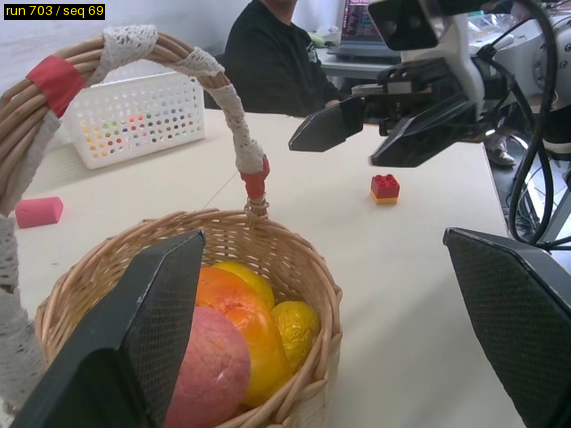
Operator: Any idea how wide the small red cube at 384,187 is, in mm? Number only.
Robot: 40
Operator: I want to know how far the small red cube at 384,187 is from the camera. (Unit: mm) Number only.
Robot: 486
